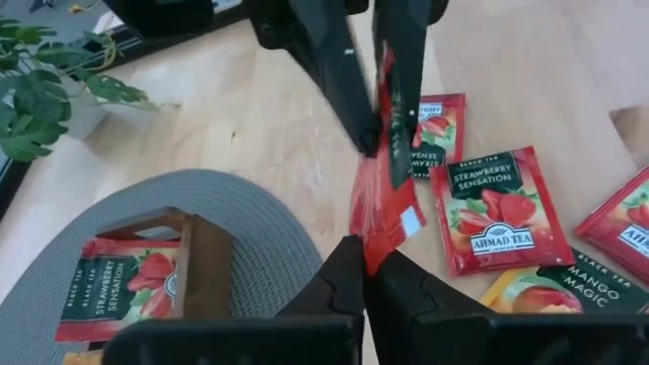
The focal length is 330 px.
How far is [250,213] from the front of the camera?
270mm

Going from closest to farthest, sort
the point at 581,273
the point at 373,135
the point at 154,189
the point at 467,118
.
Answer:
the point at 373,135 → the point at 581,273 → the point at 467,118 → the point at 154,189

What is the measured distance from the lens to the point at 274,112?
31.9 cm

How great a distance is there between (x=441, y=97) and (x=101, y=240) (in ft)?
0.882

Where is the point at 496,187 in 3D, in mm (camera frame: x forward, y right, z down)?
(205, 106, 1)

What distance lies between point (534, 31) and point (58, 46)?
0.497m

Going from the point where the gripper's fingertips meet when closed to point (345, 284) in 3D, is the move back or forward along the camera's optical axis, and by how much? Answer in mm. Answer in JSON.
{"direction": "back", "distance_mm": 39}

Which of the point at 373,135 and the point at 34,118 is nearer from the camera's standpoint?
the point at 373,135

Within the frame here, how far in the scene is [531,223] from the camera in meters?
0.189

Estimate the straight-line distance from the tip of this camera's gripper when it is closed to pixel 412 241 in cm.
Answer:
11.5

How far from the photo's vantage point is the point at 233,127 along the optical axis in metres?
0.330

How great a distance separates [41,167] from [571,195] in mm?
578

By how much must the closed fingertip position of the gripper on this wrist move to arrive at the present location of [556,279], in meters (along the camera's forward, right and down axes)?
(0.063, 0.112, 0.031)

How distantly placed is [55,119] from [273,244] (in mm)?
285

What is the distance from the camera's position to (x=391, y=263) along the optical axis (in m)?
0.081

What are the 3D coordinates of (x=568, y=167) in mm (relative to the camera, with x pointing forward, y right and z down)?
(200, 148, -11)

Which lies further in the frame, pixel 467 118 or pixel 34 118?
pixel 34 118

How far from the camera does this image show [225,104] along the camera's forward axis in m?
0.351

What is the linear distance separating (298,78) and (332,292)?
0.293 meters

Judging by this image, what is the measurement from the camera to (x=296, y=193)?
0.869 ft

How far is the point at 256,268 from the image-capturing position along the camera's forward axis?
24.5 centimetres

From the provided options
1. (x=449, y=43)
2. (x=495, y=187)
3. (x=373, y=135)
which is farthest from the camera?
(x=449, y=43)

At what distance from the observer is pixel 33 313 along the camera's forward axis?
1.001 feet

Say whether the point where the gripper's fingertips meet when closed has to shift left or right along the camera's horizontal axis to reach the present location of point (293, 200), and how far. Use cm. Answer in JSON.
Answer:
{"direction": "left", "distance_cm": 3.7}

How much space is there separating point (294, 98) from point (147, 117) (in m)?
0.203

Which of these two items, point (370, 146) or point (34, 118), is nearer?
point (370, 146)

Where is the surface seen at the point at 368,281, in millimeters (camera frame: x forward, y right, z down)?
(87, 11, 26)
